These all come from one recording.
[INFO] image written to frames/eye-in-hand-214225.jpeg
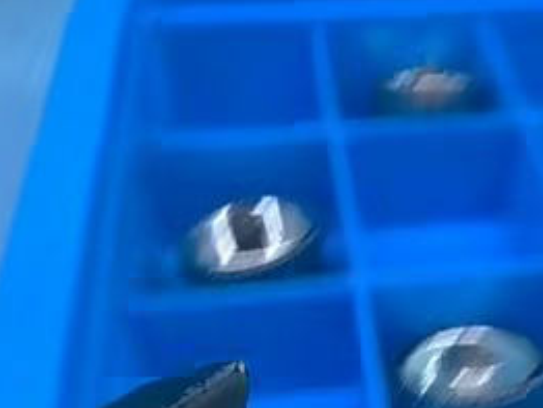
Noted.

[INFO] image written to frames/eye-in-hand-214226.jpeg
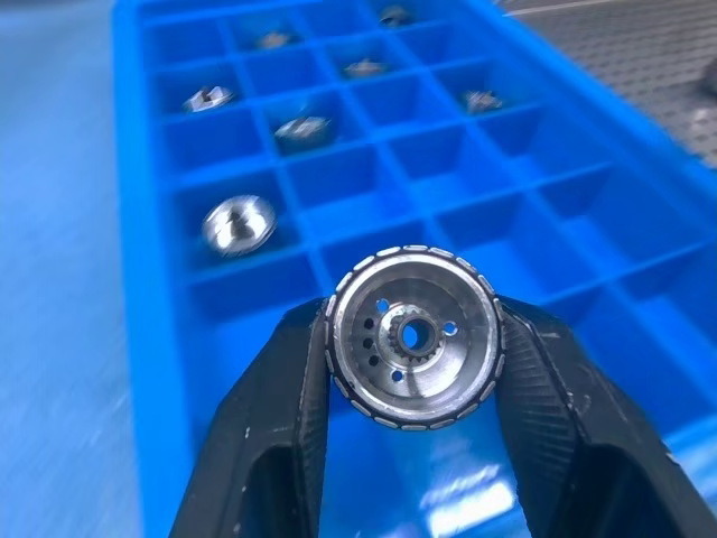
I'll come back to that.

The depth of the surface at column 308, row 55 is 29.3 centimetres.
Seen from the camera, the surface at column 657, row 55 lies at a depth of 36.5 centimetres.
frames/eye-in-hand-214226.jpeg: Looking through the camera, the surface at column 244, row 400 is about 6.7 centimetres away.
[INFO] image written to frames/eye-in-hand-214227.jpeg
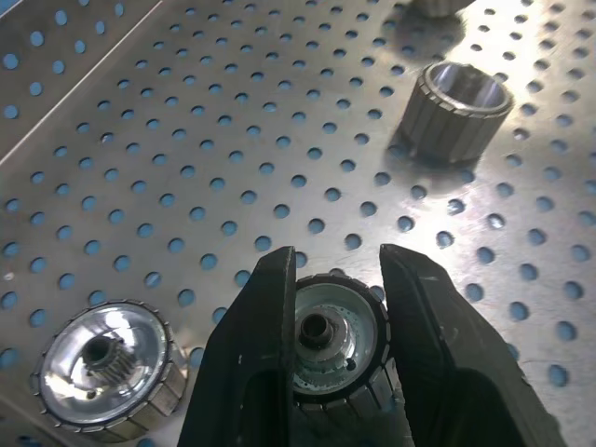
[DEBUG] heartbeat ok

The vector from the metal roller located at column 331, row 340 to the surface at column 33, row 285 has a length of 11.8 centimetres.
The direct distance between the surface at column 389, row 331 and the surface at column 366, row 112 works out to 10.6 centimetres.
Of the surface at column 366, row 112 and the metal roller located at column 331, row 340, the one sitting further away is the surface at column 366, row 112.
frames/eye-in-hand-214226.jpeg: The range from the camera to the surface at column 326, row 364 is 9.0 centimetres.
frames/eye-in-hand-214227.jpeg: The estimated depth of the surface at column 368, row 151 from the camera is 15.3 centimetres.
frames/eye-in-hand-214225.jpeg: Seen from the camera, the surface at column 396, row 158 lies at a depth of 22.5 centimetres.
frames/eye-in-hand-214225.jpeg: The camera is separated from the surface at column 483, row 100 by 25.6 centimetres.
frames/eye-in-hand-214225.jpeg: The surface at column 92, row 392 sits 15.8 centimetres from the camera.
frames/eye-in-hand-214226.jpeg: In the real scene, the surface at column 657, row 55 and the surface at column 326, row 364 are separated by 42.7 centimetres, point to point.
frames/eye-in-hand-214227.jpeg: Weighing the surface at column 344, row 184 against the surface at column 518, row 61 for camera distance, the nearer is the surface at column 344, row 184.
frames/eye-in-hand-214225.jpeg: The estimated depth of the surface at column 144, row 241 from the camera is 21.2 centimetres.
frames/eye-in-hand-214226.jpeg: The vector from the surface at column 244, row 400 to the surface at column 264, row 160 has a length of 21.2 centimetres.
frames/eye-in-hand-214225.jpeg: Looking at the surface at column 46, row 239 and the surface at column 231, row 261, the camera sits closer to the surface at column 46, row 239.
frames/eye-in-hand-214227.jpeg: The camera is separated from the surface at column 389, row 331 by 9.0 centimetres.
